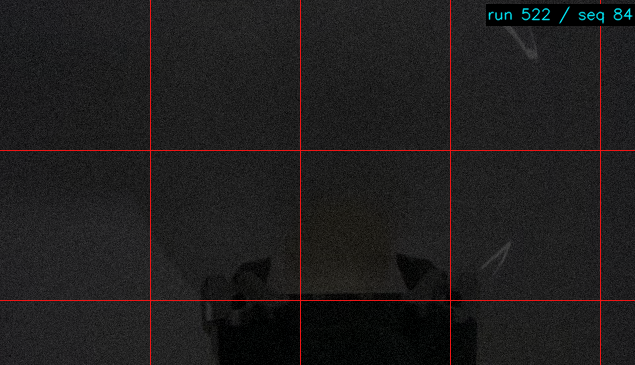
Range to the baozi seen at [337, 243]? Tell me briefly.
Close to 25 centimeters.
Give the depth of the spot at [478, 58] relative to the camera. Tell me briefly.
25 centimeters, roughly.
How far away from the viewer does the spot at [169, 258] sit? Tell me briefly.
The spot at [169, 258] sits about 22 centimeters away.
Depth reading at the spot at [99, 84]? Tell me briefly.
Looks like 21 centimeters.
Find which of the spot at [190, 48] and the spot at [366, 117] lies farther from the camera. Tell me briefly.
The spot at [366, 117], I'd say.
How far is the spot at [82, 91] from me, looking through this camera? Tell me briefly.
21 centimeters.
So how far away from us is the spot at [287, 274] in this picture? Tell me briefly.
It's roughly 24 centimeters from the lens.
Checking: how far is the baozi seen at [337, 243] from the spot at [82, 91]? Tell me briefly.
Around 20 centimeters.
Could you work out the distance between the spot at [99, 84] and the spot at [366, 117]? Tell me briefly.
About 18 centimeters, straight-line.
